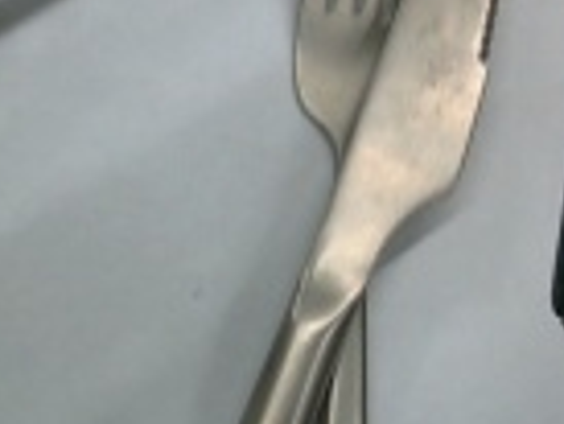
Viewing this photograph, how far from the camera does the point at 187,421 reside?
0.531 feet

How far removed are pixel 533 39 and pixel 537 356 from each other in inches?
2.55

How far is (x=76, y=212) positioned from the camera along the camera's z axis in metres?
0.167

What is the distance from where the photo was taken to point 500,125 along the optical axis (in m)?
0.185

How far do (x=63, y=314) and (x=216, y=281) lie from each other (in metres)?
0.029

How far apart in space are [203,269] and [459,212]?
2.01 inches

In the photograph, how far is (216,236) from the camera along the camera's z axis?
171 mm

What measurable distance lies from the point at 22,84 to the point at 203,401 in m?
0.070

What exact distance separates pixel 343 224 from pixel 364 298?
14mm

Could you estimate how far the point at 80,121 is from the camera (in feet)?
0.564

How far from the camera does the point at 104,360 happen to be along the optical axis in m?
0.162

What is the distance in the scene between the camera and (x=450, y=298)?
0.573 ft

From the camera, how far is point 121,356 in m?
0.163

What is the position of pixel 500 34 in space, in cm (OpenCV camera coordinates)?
(4.5, -3.7, 19.0)

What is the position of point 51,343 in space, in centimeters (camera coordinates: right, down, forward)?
(-4.2, 2.4, 16.1)

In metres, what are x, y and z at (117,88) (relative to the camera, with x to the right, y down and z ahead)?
(-0.033, -0.025, 0.175)

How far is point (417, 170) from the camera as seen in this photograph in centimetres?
16.7

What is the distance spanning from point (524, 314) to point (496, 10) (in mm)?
58
